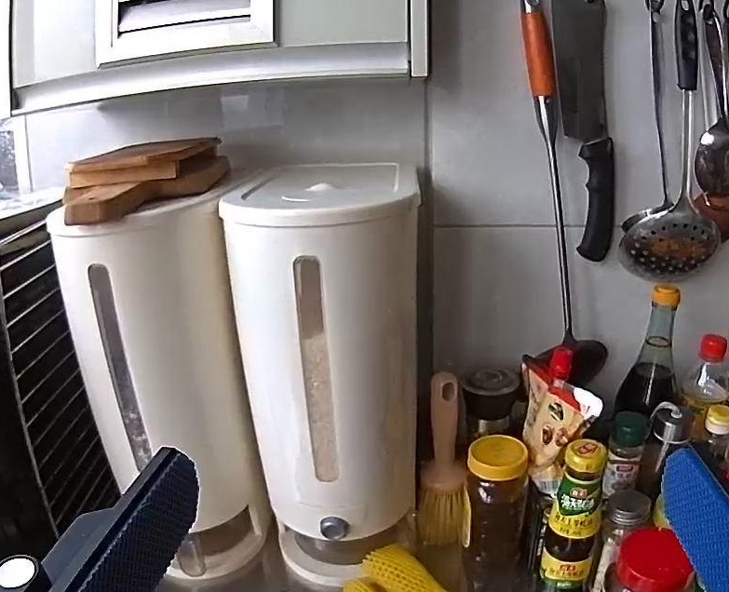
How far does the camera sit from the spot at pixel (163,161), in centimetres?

47.3

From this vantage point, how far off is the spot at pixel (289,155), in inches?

25.2

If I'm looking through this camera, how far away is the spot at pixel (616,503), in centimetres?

46.8

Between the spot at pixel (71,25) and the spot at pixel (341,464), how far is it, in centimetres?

49.1

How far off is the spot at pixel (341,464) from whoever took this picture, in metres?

0.484

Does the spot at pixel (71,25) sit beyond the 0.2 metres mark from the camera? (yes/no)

Yes.

